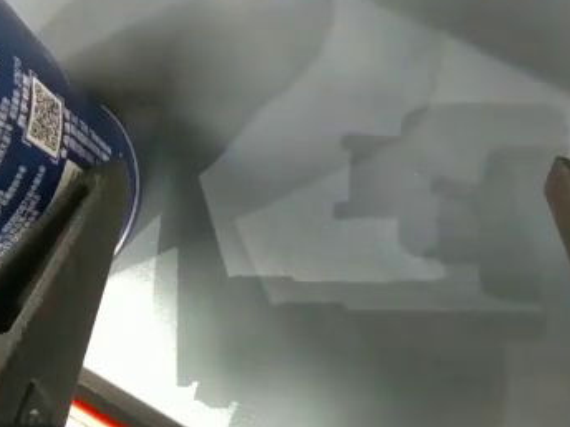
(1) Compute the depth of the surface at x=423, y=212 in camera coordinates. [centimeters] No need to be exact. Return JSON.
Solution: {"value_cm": 17}
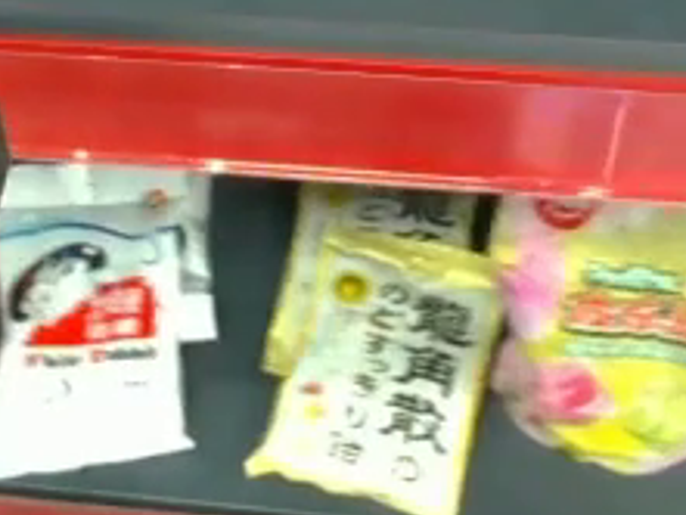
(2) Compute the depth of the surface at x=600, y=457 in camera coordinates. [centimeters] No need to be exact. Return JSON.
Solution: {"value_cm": 67}
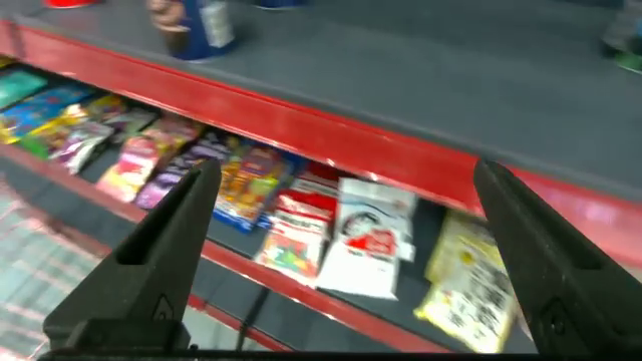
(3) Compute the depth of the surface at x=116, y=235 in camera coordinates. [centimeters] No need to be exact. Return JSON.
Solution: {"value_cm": 115}
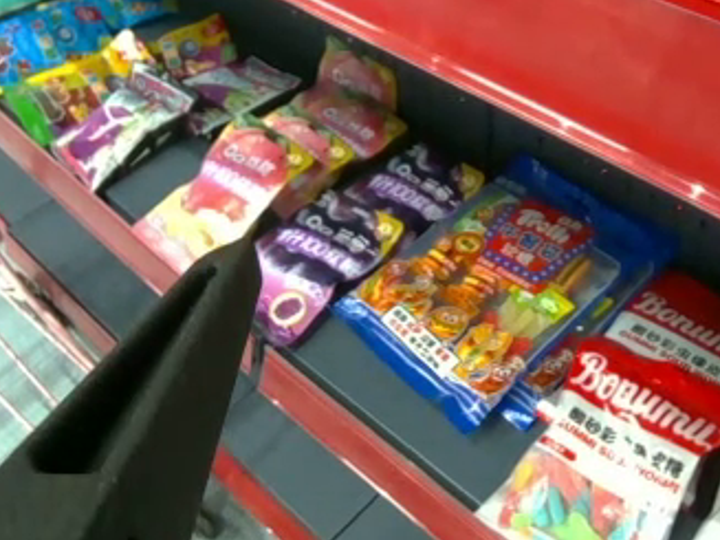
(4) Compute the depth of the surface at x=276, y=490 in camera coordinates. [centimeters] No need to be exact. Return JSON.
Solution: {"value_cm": 99}
